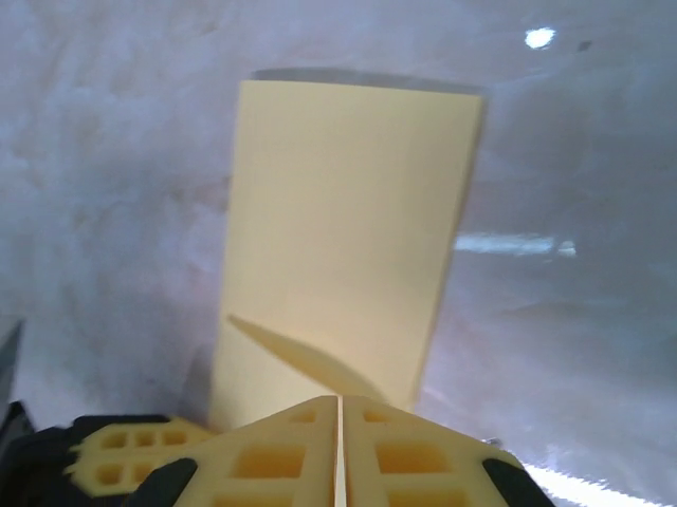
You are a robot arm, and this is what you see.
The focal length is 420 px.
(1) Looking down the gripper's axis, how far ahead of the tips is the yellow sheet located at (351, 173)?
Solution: 7.7 centimeters
